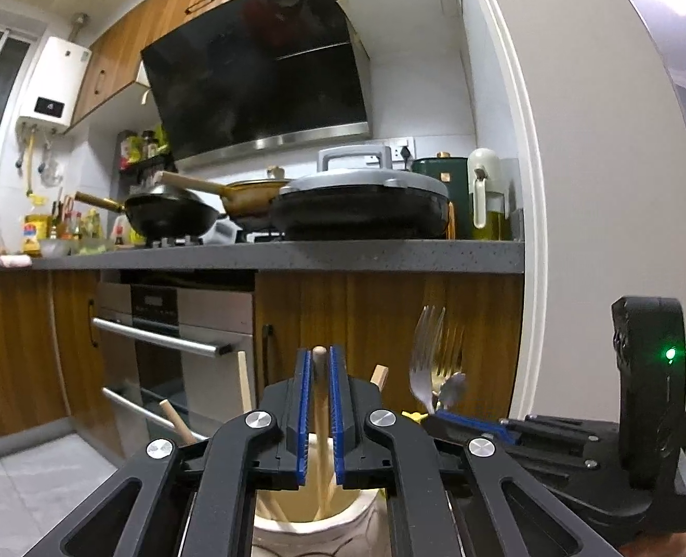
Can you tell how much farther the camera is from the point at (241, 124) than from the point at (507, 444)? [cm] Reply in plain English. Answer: The extra depth of the point at (241, 124) over the point at (507, 444) is 92.9 cm.
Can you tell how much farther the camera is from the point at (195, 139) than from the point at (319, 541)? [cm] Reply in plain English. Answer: The extra depth of the point at (195, 139) over the point at (319, 541) is 103.9 cm.
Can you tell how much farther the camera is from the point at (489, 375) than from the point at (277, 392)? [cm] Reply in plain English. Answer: The extra depth of the point at (489, 375) over the point at (277, 392) is 33.1 cm.
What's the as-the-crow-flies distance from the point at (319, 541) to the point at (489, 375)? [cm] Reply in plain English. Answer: Between the point at (319, 541) and the point at (489, 375), the distance is 38.8 cm.
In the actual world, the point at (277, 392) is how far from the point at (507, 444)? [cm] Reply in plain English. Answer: distance from the point at (277, 392) to the point at (507, 444) is roughly 12.7 cm
